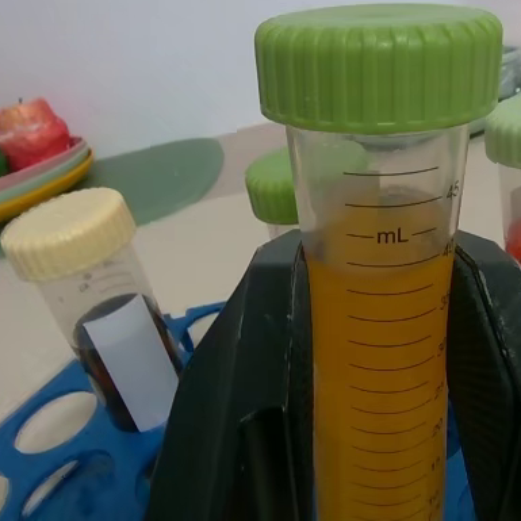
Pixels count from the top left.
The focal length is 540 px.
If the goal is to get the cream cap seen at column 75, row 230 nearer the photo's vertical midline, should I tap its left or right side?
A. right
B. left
B
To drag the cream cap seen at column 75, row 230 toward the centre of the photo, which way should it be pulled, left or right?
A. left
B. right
B
